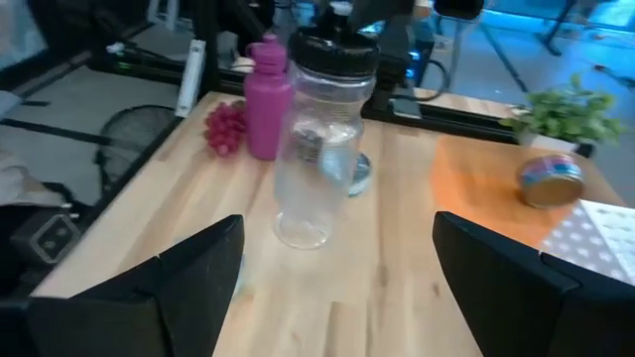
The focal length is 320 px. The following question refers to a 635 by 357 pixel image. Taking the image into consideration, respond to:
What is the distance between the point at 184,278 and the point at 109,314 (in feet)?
0.067

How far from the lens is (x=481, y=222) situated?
0.489 m

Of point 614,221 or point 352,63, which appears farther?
point 614,221

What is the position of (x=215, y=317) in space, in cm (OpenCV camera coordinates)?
(-2.6, 3.7, 8.3)

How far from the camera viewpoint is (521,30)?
4.145 metres

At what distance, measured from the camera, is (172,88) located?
700mm

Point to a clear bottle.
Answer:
(319,149)

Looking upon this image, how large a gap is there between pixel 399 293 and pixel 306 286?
0.113 m

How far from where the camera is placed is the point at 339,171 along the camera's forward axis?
0.924ft

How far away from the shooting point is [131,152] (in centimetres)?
118.3

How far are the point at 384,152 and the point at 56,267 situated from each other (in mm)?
504

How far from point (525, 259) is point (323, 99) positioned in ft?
0.619

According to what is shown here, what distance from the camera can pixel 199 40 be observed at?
0.618 metres

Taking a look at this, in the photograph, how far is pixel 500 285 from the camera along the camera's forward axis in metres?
0.075

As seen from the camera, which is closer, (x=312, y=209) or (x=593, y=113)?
(x=312, y=209)

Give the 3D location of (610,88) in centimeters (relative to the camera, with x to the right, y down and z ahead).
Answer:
(280.2, -82.0, 303.8)

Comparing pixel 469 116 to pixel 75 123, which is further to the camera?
pixel 75 123

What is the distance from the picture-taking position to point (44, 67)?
2.206 meters
